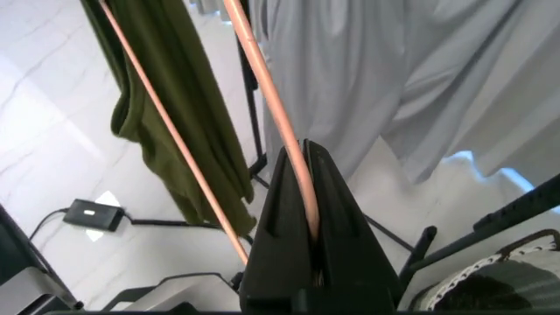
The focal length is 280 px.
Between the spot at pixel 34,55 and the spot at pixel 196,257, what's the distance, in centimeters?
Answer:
170.8 centimetres
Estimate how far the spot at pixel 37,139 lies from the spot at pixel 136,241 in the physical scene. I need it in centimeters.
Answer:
80.3 centimetres
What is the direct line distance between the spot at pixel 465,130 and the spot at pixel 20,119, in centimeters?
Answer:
211.5 centimetres
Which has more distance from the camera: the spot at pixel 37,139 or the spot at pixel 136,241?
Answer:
the spot at pixel 37,139
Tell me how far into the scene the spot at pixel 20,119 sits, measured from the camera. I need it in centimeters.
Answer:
144.8 centimetres
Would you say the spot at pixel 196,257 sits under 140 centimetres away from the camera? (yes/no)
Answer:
yes
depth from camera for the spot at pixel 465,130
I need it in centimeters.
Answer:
113.6 centimetres
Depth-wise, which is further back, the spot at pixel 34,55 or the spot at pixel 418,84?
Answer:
the spot at pixel 34,55
